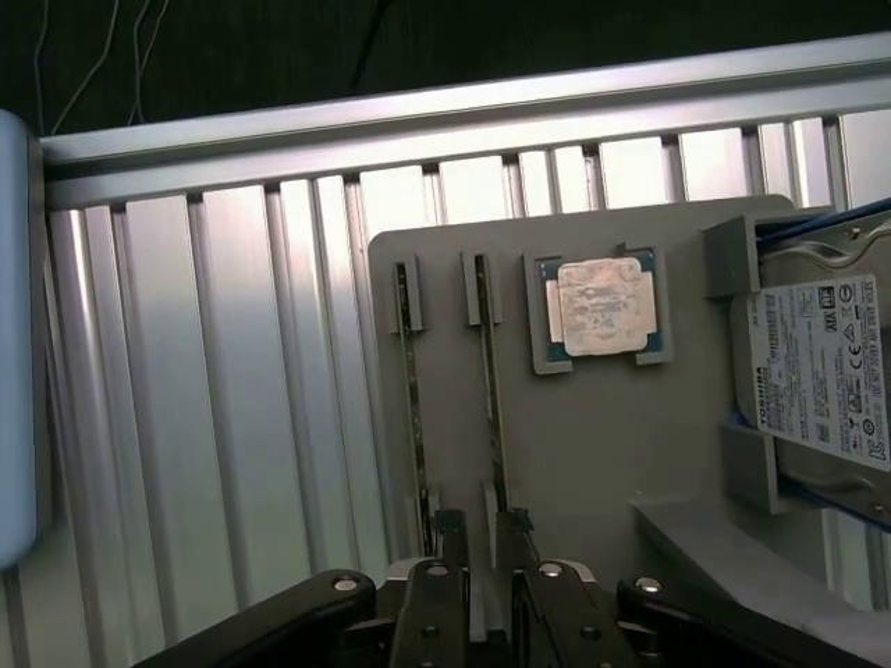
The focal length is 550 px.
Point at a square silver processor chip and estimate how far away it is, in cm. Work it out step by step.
Pixel: (607, 299)
Edges: (602, 259), (612, 354)
Span in the image = √((612 - 602)² + (354 - 259)²) = 96 px
Actual span ≈ 4.3 cm
Distance from the camera = focal length · actual span / span in the image = 550 · 4.3 / 96 = 24.6 cm
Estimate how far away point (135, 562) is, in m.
0.278
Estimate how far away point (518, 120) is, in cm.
27.7
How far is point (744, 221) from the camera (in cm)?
22.7
